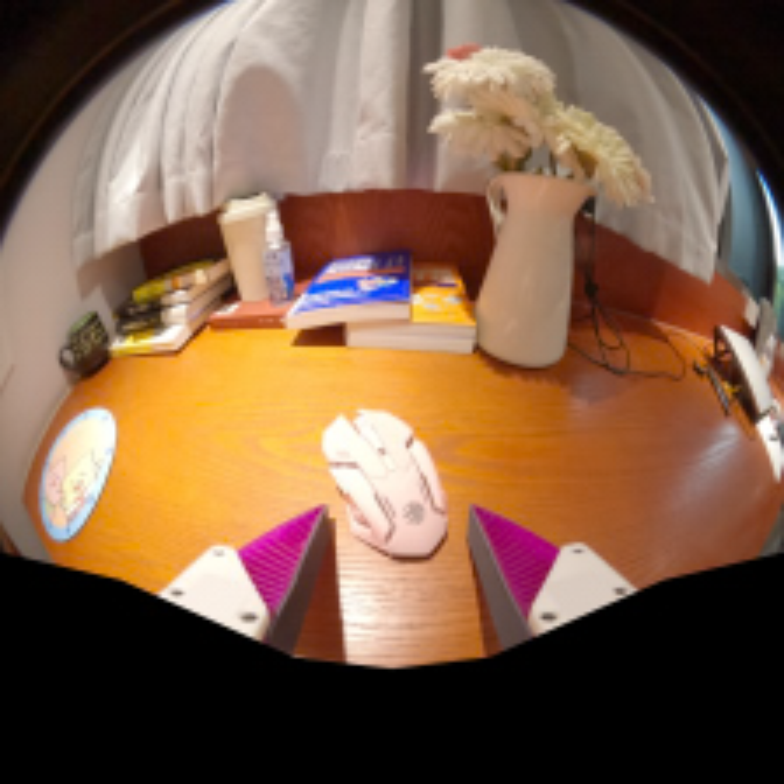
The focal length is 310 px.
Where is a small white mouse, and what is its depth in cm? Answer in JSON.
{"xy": [386, 481], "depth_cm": 18.0}
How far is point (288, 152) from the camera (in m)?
0.310
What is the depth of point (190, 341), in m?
0.391
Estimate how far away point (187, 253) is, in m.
0.475
